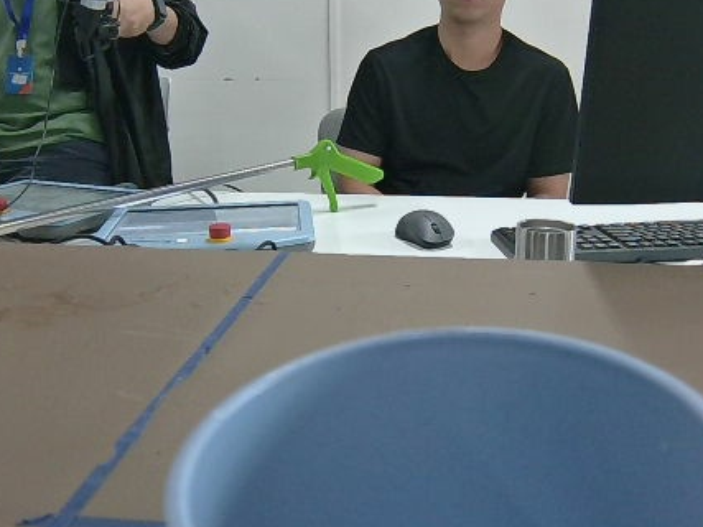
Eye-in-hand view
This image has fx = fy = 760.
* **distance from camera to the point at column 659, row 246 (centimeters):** 100.4
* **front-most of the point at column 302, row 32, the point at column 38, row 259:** point at column 38, row 259
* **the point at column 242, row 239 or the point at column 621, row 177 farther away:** point at column 242, row 239
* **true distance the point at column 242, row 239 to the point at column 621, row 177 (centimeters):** 50.9
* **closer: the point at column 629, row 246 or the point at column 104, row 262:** point at column 104, row 262
